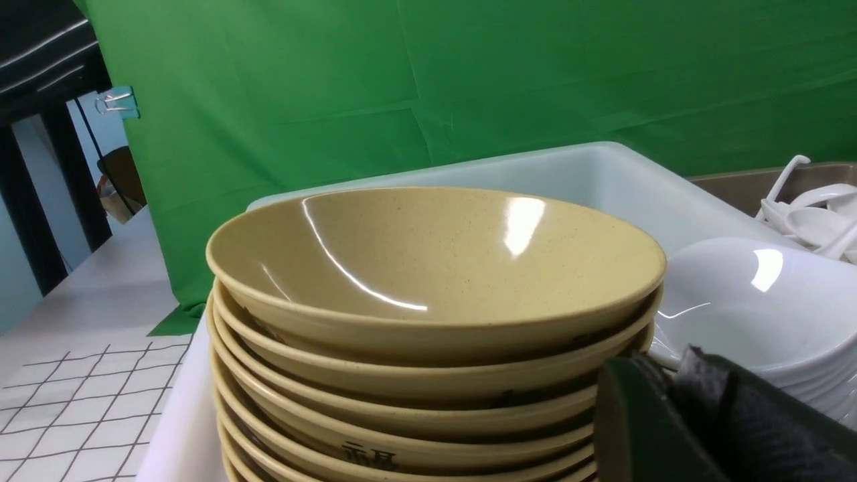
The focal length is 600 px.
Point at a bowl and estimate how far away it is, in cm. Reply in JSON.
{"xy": [388, 275], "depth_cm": 36.5}
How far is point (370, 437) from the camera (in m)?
0.216
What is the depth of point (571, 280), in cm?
32.5
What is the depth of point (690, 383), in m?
0.112
